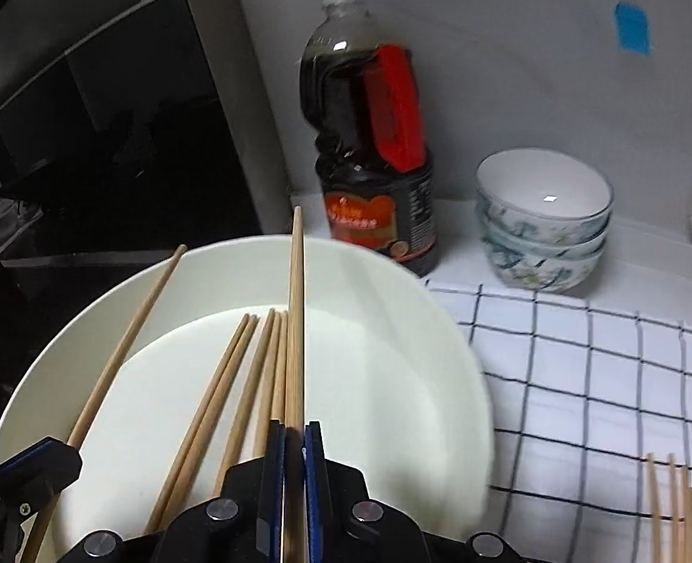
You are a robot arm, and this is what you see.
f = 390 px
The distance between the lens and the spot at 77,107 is 33.1 cm.
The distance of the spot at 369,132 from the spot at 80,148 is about 35.3 cm.
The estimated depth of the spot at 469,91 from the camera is 31.5 cm.
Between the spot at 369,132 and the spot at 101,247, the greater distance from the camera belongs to the spot at 101,247.
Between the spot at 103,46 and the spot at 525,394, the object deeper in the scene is the spot at 103,46.
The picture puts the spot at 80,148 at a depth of 37.3 cm.
